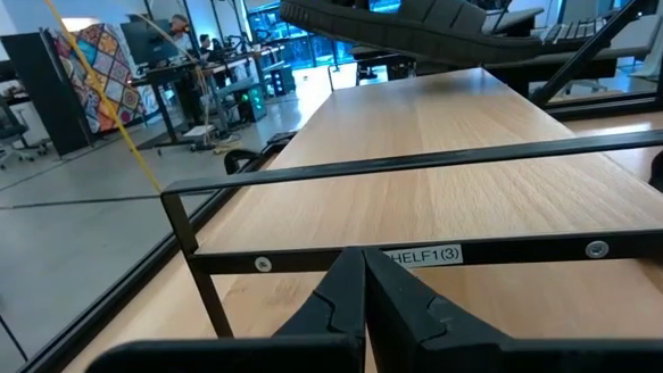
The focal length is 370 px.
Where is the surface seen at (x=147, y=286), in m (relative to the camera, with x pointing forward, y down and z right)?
(0.421, 0.116, -0.214)

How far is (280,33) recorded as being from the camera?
4605mm

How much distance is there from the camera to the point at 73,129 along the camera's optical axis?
208.37 inches

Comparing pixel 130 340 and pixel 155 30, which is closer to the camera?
pixel 130 340

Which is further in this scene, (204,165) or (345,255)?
(204,165)

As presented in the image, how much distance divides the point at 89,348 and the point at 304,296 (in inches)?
8.37

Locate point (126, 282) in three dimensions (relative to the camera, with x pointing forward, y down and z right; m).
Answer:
(0.412, 0.109, -0.233)

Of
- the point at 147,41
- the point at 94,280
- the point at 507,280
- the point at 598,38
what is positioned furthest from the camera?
the point at 147,41

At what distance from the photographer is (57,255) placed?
100.69 inches

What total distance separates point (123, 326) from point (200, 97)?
465.3cm

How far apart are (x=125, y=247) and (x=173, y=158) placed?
1736mm

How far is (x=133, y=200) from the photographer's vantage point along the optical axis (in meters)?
3.261

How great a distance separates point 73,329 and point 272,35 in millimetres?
4745

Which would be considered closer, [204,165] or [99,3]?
[204,165]

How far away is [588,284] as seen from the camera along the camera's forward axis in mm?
305

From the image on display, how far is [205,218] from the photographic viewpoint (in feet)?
1.805

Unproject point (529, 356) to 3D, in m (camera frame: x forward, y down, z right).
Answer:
(0.034, 0.016, 0.019)

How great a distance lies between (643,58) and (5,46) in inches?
252.78

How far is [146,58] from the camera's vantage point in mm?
4223

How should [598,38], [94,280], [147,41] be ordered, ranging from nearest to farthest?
1. [598,38]
2. [94,280]
3. [147,41]

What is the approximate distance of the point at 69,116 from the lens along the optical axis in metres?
5.245

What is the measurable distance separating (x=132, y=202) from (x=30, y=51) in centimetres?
339.1

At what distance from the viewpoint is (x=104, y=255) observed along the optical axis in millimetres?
2439
